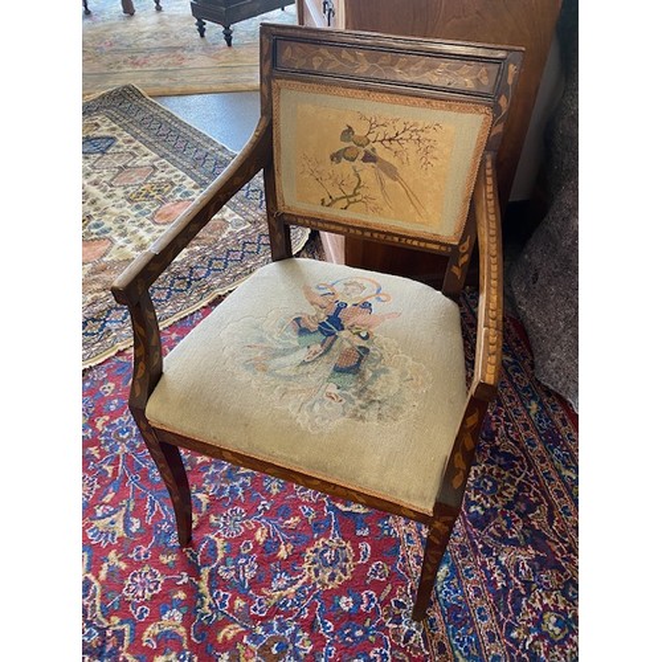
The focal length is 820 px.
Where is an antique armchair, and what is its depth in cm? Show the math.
Location: (330, 321)
Edges: (293, 479), (404, 40)
Apparent size = √((404 - 293)² + (479 - 40)²) = 453 px
Real size ≈ 75.0 cm
Depth = focal length × real size / apparent size = 820 × 75.0 / 453 = 135.8 cm
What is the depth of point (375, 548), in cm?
158.4
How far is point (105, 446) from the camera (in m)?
1.770
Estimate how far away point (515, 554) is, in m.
1.571
